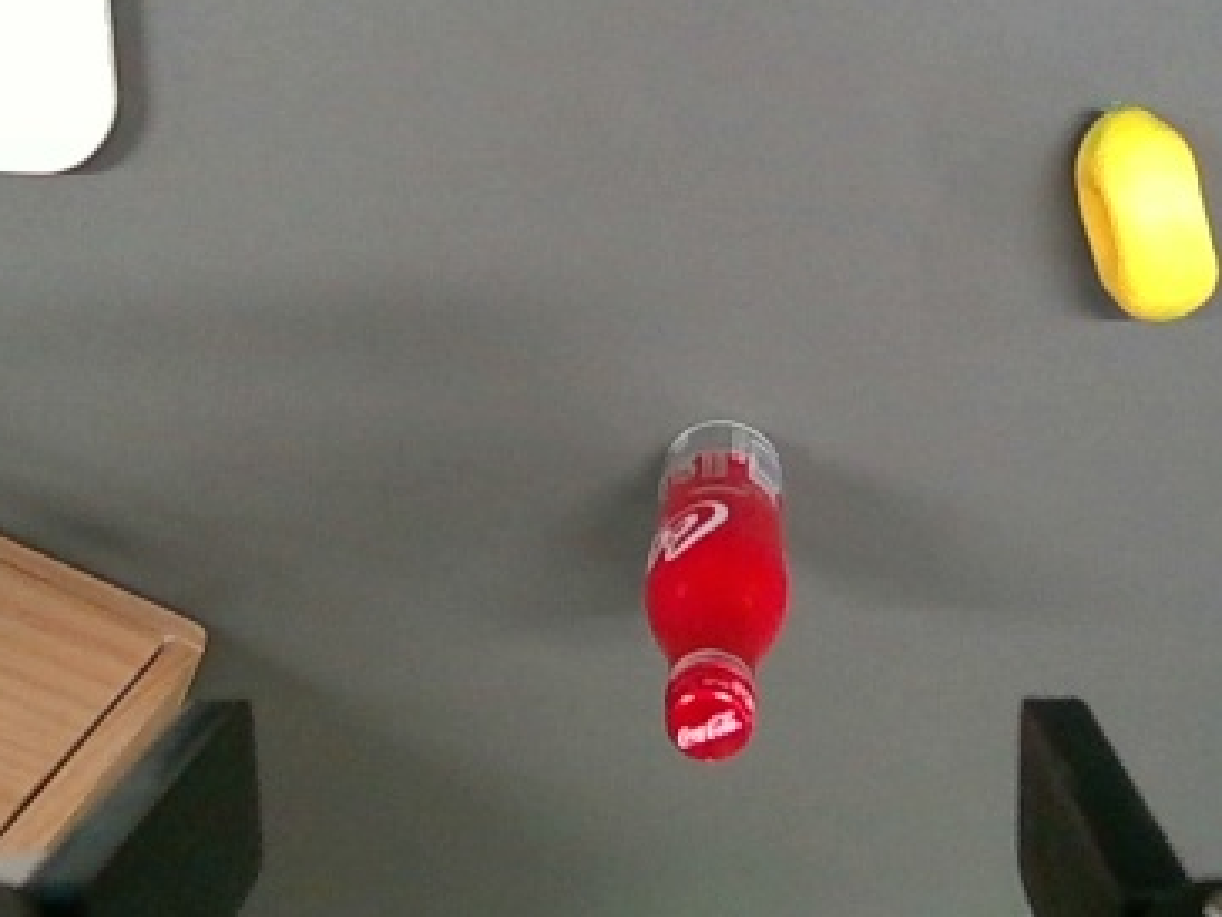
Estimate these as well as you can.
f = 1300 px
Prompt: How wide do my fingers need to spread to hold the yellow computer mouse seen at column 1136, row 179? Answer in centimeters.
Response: About 4.6 centimeters across.

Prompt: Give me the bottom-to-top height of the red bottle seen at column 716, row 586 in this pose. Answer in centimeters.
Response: It stands 18.1 centimeters high.

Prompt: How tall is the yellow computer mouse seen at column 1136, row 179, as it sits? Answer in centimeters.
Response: It's 5.0 centimeters tall.

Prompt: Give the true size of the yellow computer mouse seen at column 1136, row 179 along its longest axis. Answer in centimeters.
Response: 8.1 centimeters.

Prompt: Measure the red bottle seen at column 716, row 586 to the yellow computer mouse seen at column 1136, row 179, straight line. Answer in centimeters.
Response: That's roughly 22.0 centimeters.

